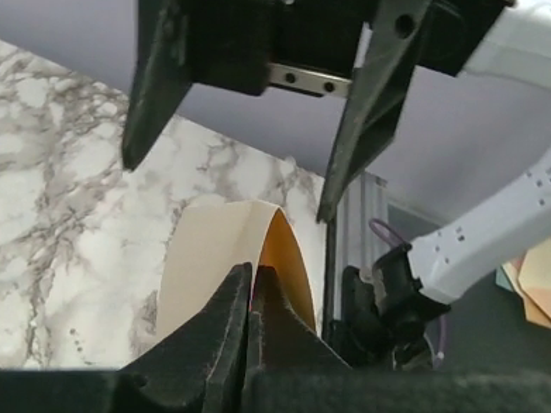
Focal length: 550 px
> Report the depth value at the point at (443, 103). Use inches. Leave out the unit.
31.3
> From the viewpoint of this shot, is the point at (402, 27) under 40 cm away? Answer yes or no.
yes
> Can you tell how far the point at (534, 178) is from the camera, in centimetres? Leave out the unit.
50.7
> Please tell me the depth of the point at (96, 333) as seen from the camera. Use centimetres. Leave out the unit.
55.3
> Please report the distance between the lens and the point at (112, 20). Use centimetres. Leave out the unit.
75.1
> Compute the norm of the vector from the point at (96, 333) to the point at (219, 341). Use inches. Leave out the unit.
19.8
